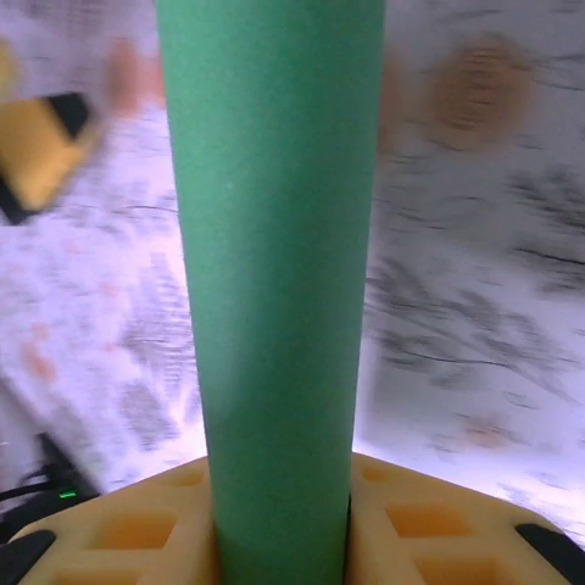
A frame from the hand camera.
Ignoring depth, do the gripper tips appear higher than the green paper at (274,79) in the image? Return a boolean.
false
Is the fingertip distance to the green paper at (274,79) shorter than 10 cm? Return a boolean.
true
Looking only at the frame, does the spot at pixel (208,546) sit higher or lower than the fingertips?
lower
